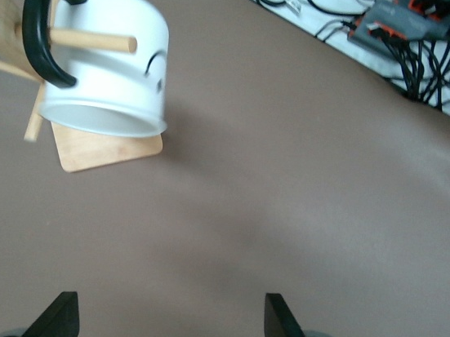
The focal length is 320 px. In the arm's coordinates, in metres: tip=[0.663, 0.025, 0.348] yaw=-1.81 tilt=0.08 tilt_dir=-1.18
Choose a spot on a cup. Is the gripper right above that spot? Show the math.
Cup: pixel (105, 92)
Going straight down, the gripper lands at: (172, 219)
Gap right in the picture ≈ -0.040 m
Gap up in the picture ≈ 0.124 m
Picture right, in the arm's axes = (cos(yaw), sin(yaw)) = (cos(-1.81), sin(-1.81)) = (-0.237, -0.972)
Picture up, in the arm's axes = (-sin(yaw), cos(yaw)) = (0.972, -0.237)
Move = gap right × picture right + gap up × picture up = -0.040 × (-0.237, -0.972) + 0.124 × (0.972, -0.237) = (0.130, 0.009) m
Target = tip + move = (0.663, 0.025) + (0.130, 0.009) = (0.793, 0.034) m
Distance to move = √(0.130² + 0.009²) = 0.130 m
Lined up (within 0.02 m)? 0.130 ≥ 0.02, so no
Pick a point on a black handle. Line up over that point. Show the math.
Black handle: pixel (35, 33)
Going straight down, the gripper lands at: (172, 219)
Gap right in the picture ≈ -0.071 m
Gap up in the picture ≈ 0.149 m
Picture right, in the arm's axes = (cos(yaw), sin(yaw)) = (cos(-1.81), sin(-1.81)) = (-0.237, -0.972)
Picture up, in the arm's axes = (-sin(yaw), cos(yaw)) = (0.972, -0.237)
Move = gap right × picture right + gap up × picture up = -0.071 × (-0.237, -0.972) + 0.149 × (0.972, -0.237) = (0.162, 0.034) m
Target = tip + move = (0.663, 0.025) + (0.162, 0.034) = (0.825, 0.059) m
Distance to move = √(0.162² + 0.034²) = 0.166 m
Lined up to begin with (within 0.02 m)? 0.166 ≥ 0.02, so no
